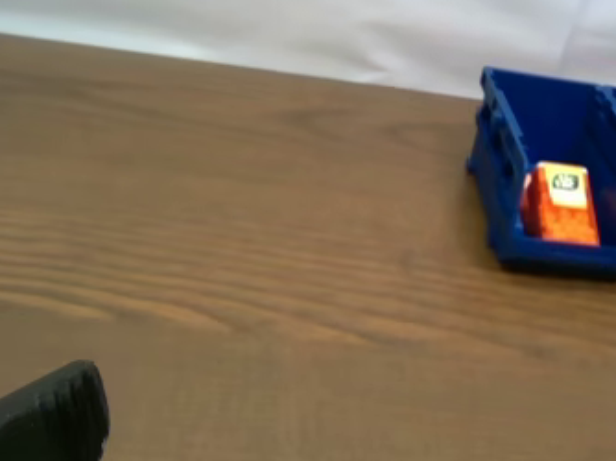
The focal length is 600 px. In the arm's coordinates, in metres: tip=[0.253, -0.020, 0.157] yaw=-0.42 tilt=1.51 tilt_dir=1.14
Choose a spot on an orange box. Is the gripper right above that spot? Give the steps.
Orange box: at (556, 194)
Spot straight below the gripper: below the image
Gap right in the image: about 0.118 m
Gap up in the image: about 0.277 m
Image right, in the arm's axes = (cos(yaw), sin(yaw)) = (cos(-0.42), sin(-0.42)) = (0.913, -0.408)
Image up, in the arm's axes = (-sin(yaw), cos(yaw)) = (0.408, 0.913)
Move = gap right * image right + gap up * image up = 0.118 * (0.913, -0.408) + 0.277 * (0.408, 0.913) = (0.221, 0.205) m
Target = tip + move = (0.253, -0.020) + (0.221, 0.205) = (0.474, 0.185) m
Length of the move = sqrt(0.221^2 + 0.205^2) = 0.301 m
Lined up (within 0.02 m)? 0.301 >= 0.02, so no
